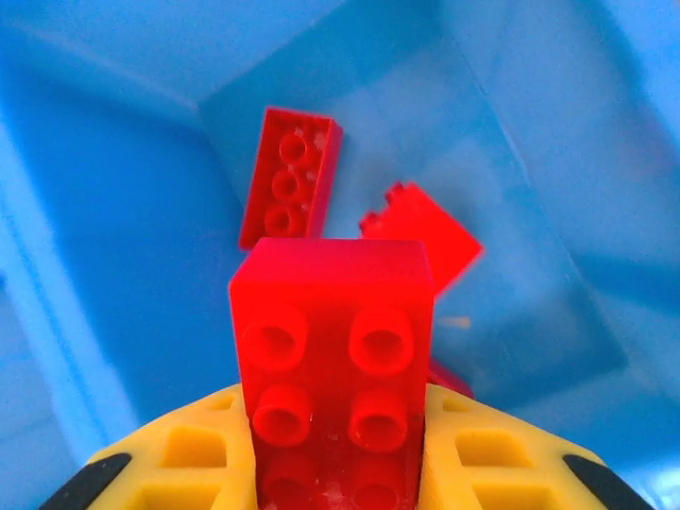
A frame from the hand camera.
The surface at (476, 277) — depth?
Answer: I'd estimate 186 mm.
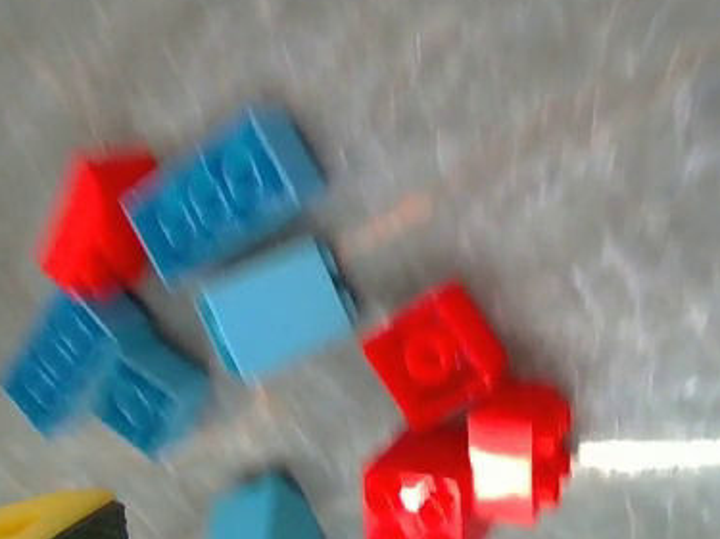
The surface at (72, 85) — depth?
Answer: I'd estimate 294 mm.
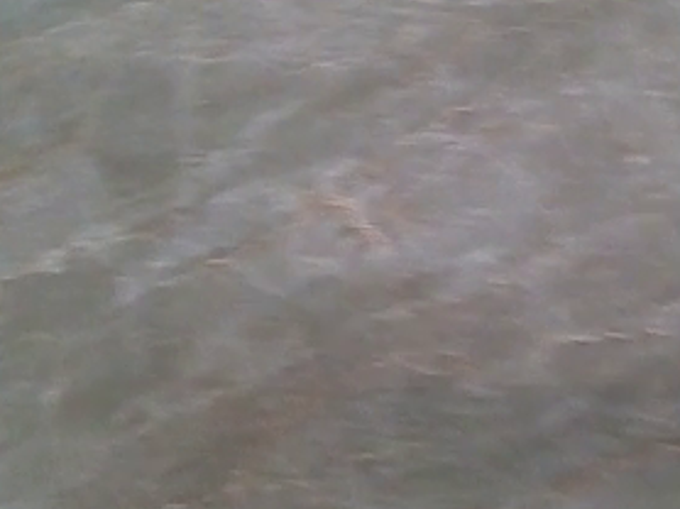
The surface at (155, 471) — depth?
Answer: I'd estimate 168 mm.
